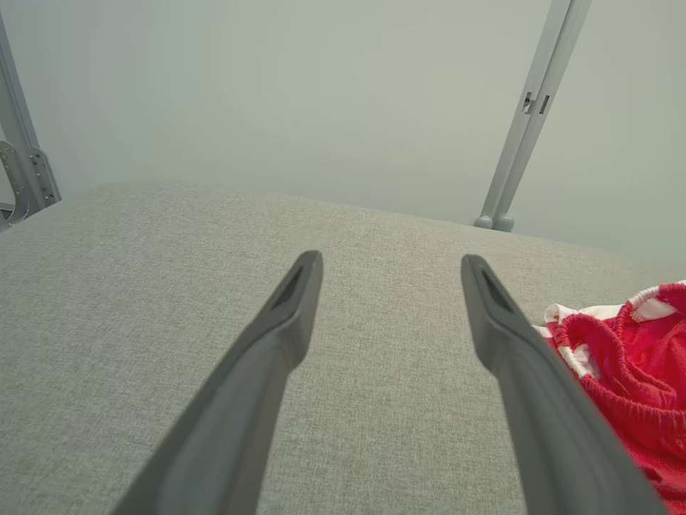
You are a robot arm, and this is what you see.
How far off is the spot at (313, 36) from whoever took this picture in metres? Return JSON.
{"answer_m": 0.573}
I'd like to know which is nearer the camera: the spot at (520, 162) or the spot at (252, 346). Return JSON.
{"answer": "spot at (252, 346)"}
Tell me how far into the scene the spot at (425, 432) sits, measured from the camera. Measure in metres. Return JSON.
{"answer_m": 0.199}
Compared with the spot at (48, 134), is the spot at (432, 315) farther from the camera? Return JSON.
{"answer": false}
How distant is the spot at (313, 36) from the spot at (520, 162) in metres? Return JSON.
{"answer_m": 0.450}
Depth to the spot at (81, 23), please. Measure in metres. Return JSON.
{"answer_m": 0.601}
What is the direct line distance between the spot at (81, 23) and the spot at (432, 315) in metres? Return JSON.
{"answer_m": 0.753}
